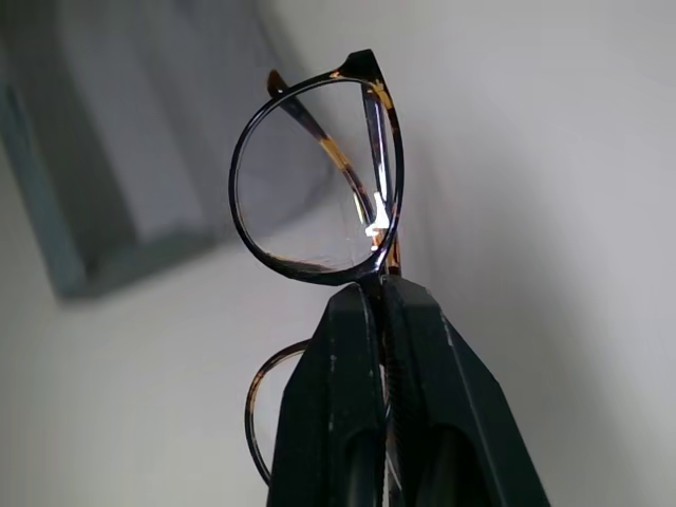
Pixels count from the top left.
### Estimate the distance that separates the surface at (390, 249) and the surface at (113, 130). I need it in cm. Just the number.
15.3

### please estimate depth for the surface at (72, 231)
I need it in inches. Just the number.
6.8

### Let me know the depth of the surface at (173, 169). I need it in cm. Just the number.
18.7

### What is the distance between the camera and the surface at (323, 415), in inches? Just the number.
2.4

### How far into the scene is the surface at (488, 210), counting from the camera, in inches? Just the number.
8.1

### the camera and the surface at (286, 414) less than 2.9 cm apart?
No

